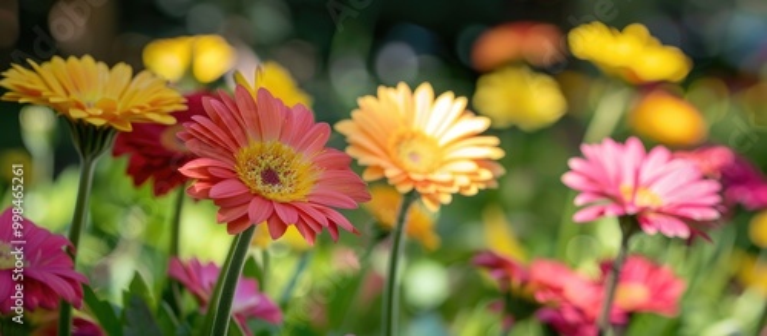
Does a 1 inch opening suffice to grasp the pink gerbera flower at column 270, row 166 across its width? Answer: no
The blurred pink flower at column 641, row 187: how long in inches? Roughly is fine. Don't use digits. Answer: three inches
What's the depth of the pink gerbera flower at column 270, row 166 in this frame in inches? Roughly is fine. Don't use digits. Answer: thirty-three inches
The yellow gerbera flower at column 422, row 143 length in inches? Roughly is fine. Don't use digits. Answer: four inches
